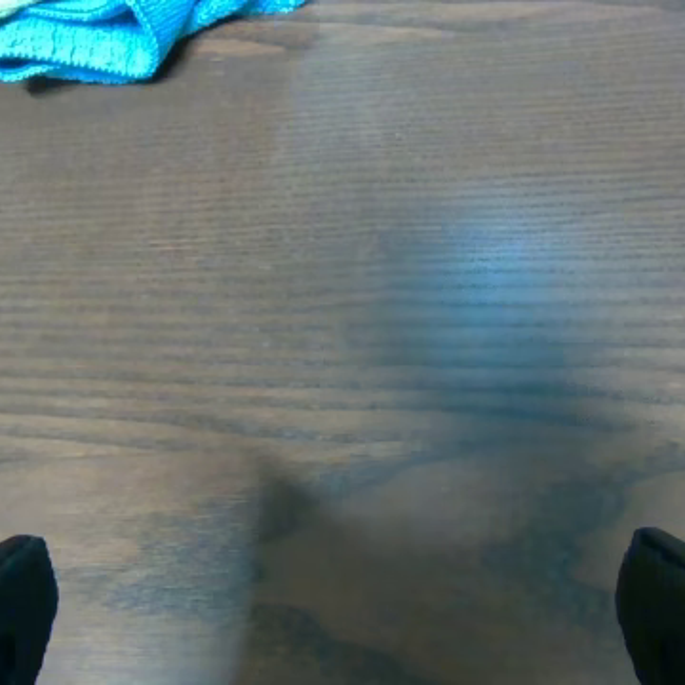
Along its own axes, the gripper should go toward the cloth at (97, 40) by 9.4 centimeters to the left and 7.3 centimeters up.
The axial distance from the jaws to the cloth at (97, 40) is 21.4 centimeters.
